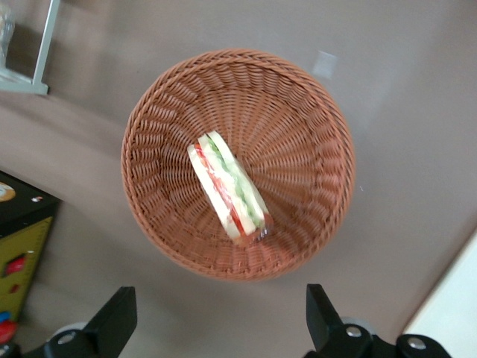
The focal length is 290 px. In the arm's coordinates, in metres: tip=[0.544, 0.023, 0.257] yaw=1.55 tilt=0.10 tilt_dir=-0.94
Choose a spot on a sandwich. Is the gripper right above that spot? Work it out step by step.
Sandwich: pixel (227, 186)
Going straight down, the gripper lands at: (240, 198)
Error right in the picture ~ -0.016 m
Error up in the picture ~ 0.010 m
Picture right, in the arm's axes = (cos(yaw), sin(yaw)) = (cos(1.55), sin(1.55)) = (0.021, 1.000)
Picture up, in the arm's axes = (-sin(yaw), cos(yaw)) = (-1.000, 0.021)
Move = error right * picture right + error up * picture up = -0.016 * (0.021, 1.000) + 0.010 * (-1.000, 0.021) = (-0.010, -0.016) m
Goal = tip + move = (0.544, 0.023) + (-0.010, -0.016) = (0.534, 0.007) m
Distance to move = sqrt((-0.010)**2 + (-0.016)**2) = 0.019 m
Lined up (within 0.02 m)? 0.019 < 0.02, so yes
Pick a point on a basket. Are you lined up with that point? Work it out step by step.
Basket: pixel (313, 134)
Going straight down, the gripper lands at: (240, 198)
Error right in the picture ~ 0.092 m
Error up in the picture ~ 0.064 m
Picture right, in the arm's axes = (cos(yaw), sin(yaw)) = (cos(1.55), sin(1.55)) = (0.021, 1.000)
Picture up, in the arm's axes = (-sin(yaw), cos(yaw)) = (-1.000, 0.021)
Move = error right * picture right + error up * picture up = 0.092 * (0.021, 1.000) + 0.064 * (-1.000, 0.021) = (-0.062, 0.093) m
Goal = tip + move = (0.544, 0.023) + (-0.062, 0.093) = (0.482, 0.116) m
Distance to move = sqrt((-0.062)**2 + 0.093**2) = 0.112 m
Lined up (within 0.02 m)? 0.112 >= 0.02, so no
